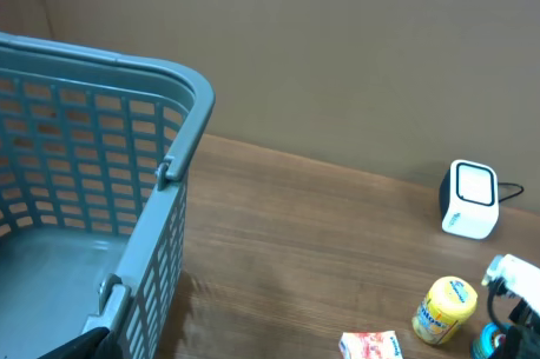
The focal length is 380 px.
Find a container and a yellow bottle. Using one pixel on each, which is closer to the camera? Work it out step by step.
Container: pixel (70, 121), depth ≈ 40.6 cm
Yellow bottle: pixel (445, 311), depth ≈ 46.9 cm
Depths: 40.6 < 46.9
Answer: container
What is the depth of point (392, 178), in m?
0.785
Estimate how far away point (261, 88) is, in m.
0.717
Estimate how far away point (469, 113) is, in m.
0.683
